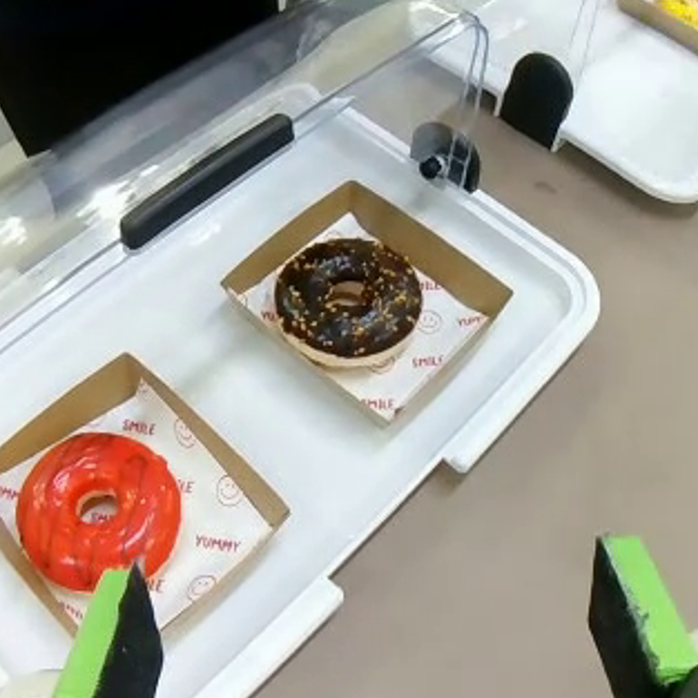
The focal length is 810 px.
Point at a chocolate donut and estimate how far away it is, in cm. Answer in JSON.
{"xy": [346, 291], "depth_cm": 50.6}
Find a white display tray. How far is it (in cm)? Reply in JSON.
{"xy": [342, 469], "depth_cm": 46.9}
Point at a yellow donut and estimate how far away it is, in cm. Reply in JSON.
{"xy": [694, 1], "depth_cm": 73.5}
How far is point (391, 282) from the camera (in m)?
0.508
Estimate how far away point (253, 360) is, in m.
0.505
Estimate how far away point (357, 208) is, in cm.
56.1
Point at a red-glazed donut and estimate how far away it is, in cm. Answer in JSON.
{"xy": [94, 467], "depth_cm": 42.1}
